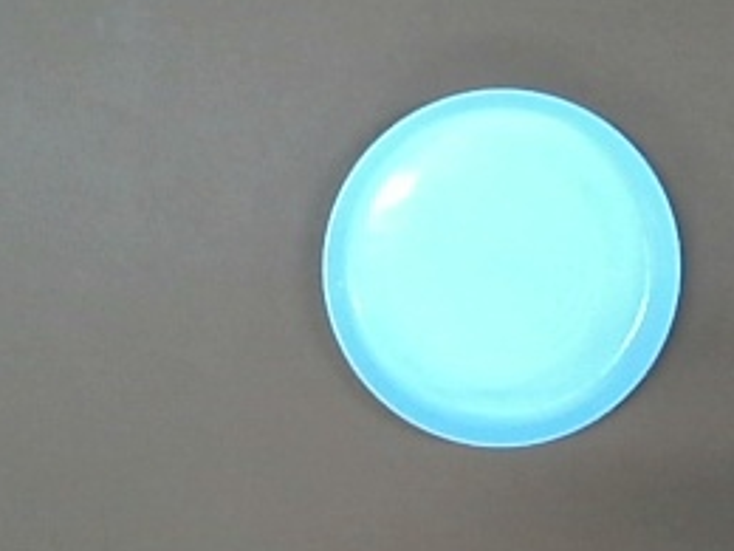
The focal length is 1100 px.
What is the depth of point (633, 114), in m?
0.579
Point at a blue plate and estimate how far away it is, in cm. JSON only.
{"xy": [506, 264], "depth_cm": 58.4}
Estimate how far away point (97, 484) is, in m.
0.604
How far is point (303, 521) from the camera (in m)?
0.605
